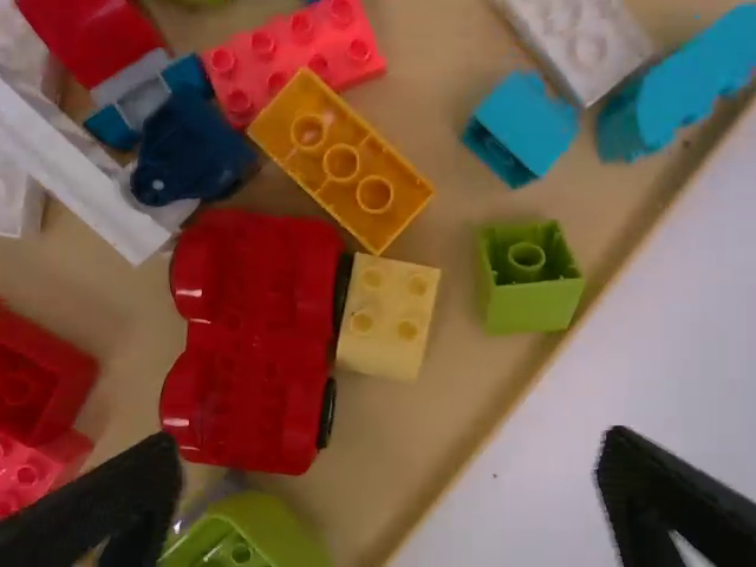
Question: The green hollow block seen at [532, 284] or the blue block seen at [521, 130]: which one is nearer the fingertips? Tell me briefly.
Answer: That would be the green hollow block.

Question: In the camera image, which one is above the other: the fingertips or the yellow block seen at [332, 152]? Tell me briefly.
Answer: In the camera image, the yellow block seen at [332, 152] is above the fingertips.

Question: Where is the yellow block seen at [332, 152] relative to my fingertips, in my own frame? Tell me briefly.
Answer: 20 mm left, 44 mm up and 99 mm forward, relative to the hand.

